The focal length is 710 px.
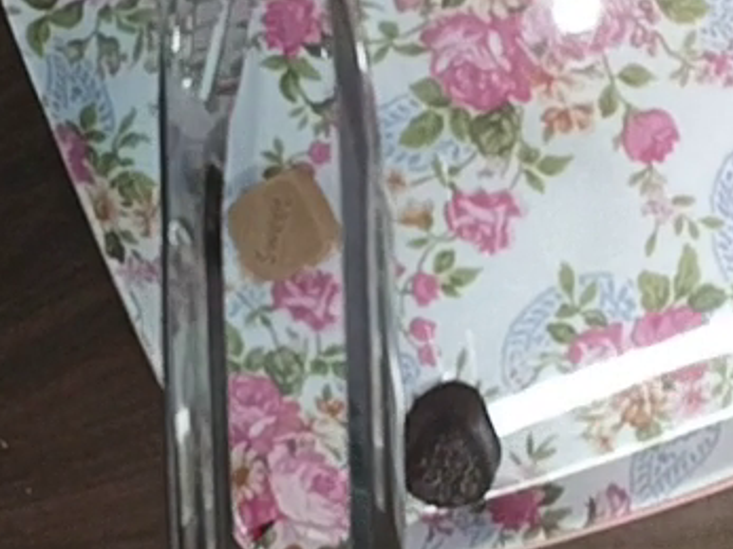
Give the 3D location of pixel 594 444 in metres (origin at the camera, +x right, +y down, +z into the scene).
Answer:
(0.067, 0.049, 0.196)

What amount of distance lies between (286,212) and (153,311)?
0.163 feet

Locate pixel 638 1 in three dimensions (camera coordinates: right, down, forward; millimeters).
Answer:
(72, -70, 167)

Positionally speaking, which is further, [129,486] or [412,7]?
[129,486]

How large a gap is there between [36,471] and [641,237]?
21.9 centimetres

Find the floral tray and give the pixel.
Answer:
(685, 136)

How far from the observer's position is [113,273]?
0.633 ft

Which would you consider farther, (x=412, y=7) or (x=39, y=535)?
(x=39, y=535)

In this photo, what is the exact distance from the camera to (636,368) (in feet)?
0.621

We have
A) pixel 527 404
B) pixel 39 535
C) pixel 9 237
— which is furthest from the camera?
pixel 39 535

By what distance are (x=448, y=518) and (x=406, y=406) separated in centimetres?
3.8

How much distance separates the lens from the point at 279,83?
0.610 ft

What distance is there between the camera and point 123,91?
194 millimetres

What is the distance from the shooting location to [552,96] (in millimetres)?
176

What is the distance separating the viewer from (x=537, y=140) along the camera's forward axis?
17.9 centimetres

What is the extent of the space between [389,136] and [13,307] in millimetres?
140

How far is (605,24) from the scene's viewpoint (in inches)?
6.70

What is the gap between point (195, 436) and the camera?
9.0 cm
